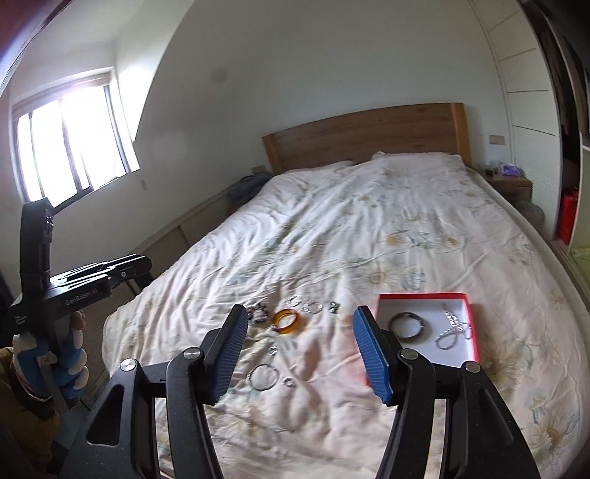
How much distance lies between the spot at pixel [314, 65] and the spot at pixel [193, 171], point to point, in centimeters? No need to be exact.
143 centimeters
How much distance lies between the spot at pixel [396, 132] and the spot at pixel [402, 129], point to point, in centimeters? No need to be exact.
7 centimeters
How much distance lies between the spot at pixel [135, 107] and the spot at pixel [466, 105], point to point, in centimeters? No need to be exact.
253 centimeters
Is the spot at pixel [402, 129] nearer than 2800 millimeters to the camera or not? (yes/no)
Yes
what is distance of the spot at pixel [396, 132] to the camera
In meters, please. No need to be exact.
1.57 meters
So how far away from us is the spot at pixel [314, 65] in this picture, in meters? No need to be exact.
1.50 meters
